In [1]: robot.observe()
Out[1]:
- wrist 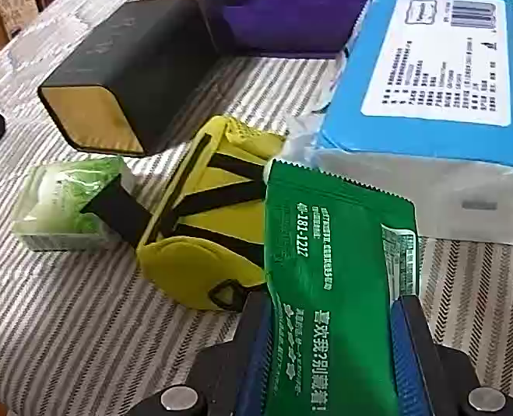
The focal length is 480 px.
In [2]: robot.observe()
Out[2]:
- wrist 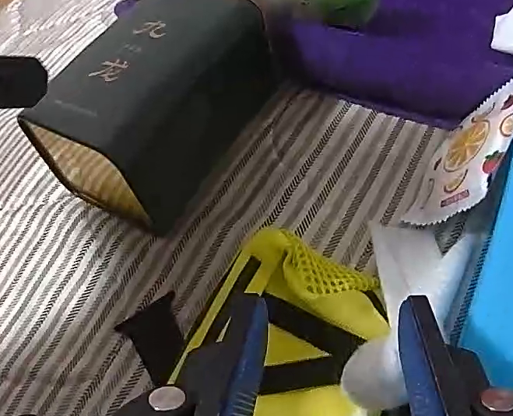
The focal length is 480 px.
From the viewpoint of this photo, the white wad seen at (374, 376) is 135 millimetres away.
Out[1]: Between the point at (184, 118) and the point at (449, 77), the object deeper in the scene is the point at (184, 118).
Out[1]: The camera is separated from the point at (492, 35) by 211 millimetres.
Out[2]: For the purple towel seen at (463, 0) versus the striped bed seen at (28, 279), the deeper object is the purple towel.
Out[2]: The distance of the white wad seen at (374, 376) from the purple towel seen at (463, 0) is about 267 millimetres.
